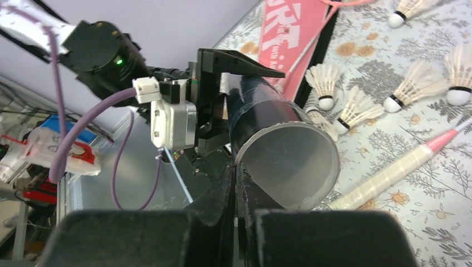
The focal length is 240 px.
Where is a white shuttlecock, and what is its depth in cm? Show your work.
Position in the image: (361, 109)
Endpoints: (341, 134), (370, 96)
Apparent span = sqrt((370 - 341)**2 + (134 - 96)**2) = 48 px
Physical span ~ 7.9 cm
Distance from the camera = focal length * physical span / apparent span = 240 * 7.9 / 48 = 39.5 cm
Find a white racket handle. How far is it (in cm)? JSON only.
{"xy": [403, 166], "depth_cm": 34.1}
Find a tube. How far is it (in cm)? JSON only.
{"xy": [285, 150], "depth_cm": 16.6}
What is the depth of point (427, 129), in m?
0.367
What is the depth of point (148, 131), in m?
0.749
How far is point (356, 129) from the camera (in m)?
0.424
